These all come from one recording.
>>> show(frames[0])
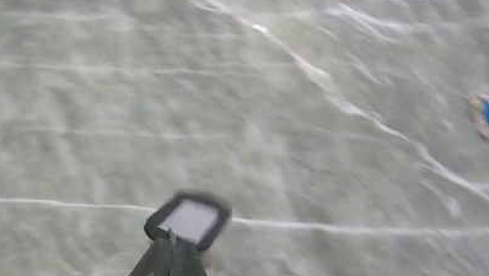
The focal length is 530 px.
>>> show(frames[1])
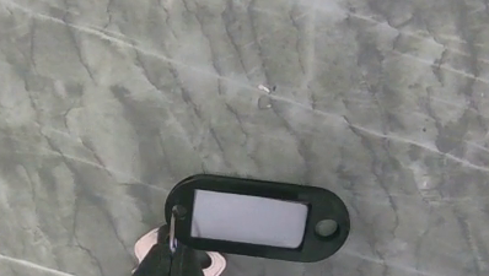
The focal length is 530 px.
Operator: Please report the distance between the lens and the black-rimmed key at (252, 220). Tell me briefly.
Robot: Close to 14.1 cm.
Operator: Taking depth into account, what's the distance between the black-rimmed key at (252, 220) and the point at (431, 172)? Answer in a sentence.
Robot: They're about 4.6 cm apart.
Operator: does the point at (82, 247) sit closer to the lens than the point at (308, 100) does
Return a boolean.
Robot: False
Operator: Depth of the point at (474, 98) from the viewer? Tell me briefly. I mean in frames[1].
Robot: Close to 12.9 cm.
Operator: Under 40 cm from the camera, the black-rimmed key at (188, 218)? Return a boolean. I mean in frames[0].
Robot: True
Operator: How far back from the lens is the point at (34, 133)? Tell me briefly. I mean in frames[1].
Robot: Depth: 14.2 cm.
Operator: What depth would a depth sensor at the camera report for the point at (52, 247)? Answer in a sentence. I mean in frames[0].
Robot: That's 28.4 cm.
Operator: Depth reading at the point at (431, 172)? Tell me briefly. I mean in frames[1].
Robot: 13.7 cm or so.
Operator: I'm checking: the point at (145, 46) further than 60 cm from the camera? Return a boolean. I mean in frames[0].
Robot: False
